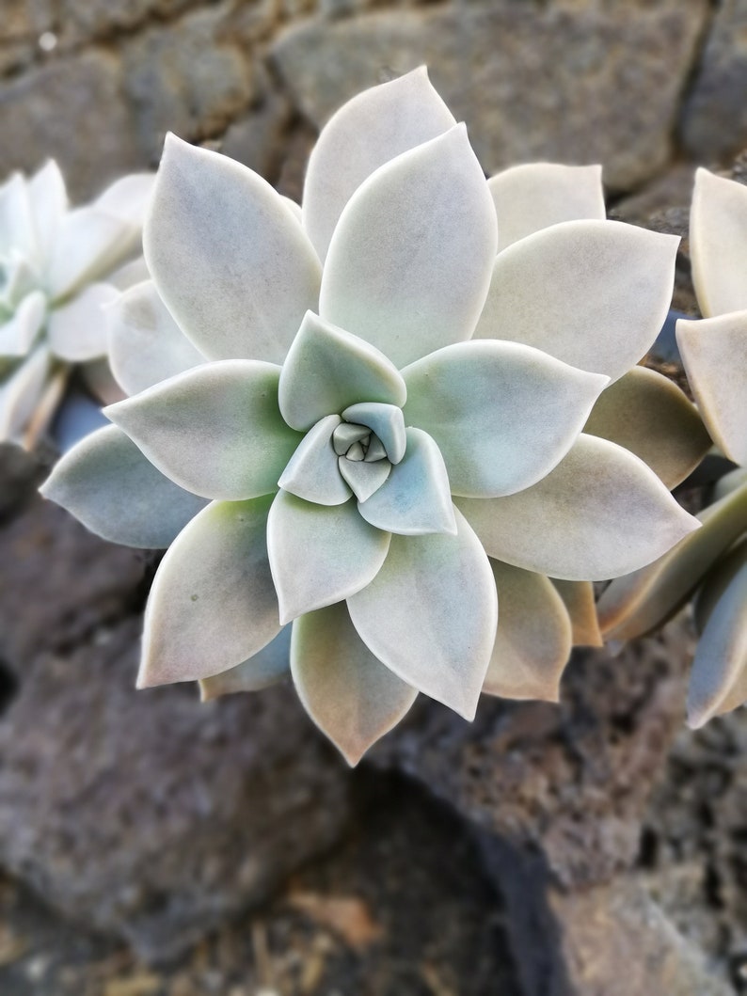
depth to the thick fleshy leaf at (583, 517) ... 18 cm
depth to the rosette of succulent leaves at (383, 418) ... 17 cm
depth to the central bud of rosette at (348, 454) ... 18 cm
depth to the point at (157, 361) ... 20 cm
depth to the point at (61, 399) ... 27 cm
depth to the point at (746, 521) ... 20 cm
